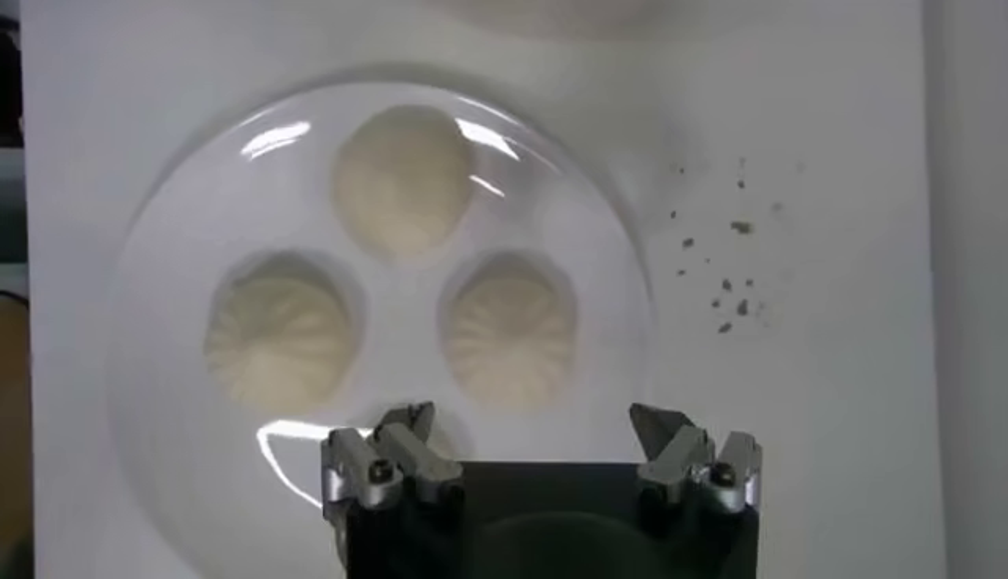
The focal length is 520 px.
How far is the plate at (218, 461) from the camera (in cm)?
29.4
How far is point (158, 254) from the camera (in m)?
0.284
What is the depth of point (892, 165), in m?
0.373
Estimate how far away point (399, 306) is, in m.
0.321
